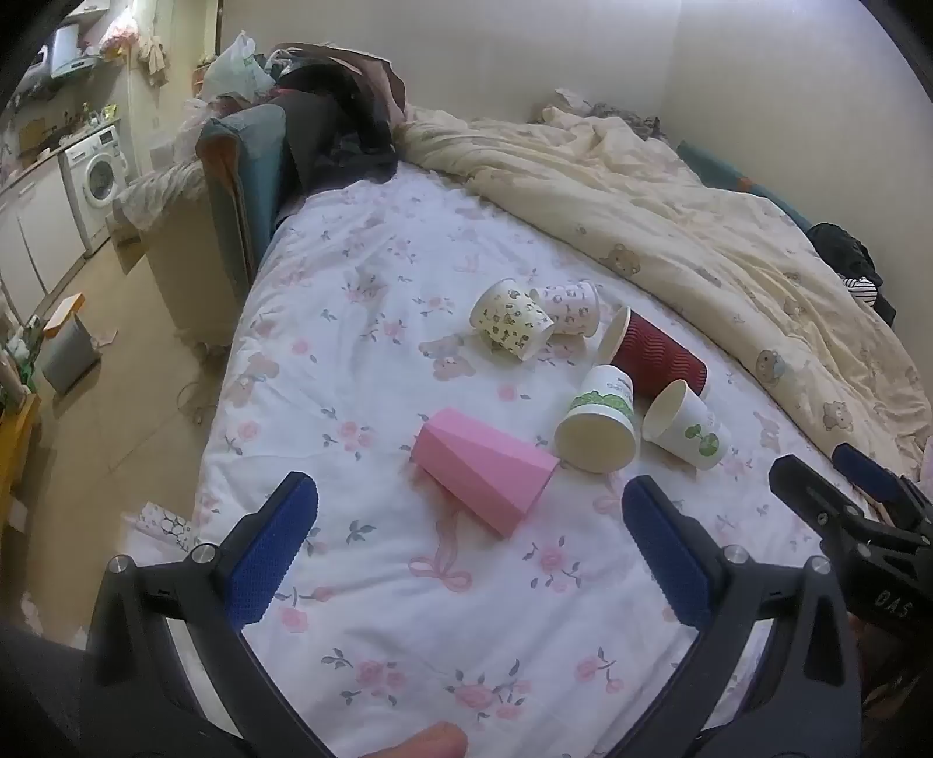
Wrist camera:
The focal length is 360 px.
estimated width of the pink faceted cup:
57 mm
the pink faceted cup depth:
233 mm
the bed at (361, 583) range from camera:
208 mm
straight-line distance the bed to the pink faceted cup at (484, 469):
119 mm
